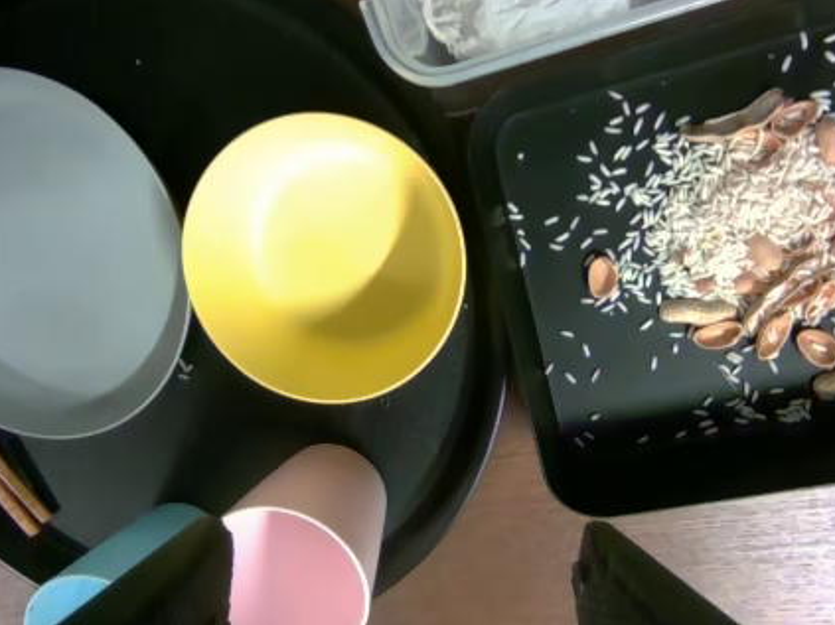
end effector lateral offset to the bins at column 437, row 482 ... 1.8 cm to the right
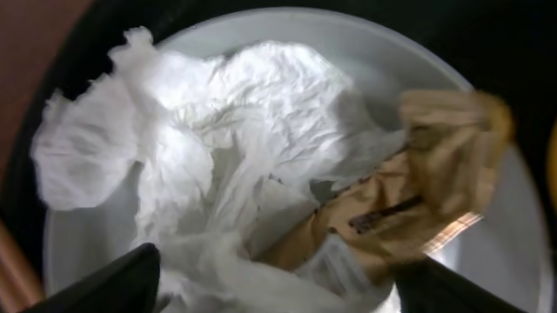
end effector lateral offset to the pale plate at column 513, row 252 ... 8.4 cm to the right
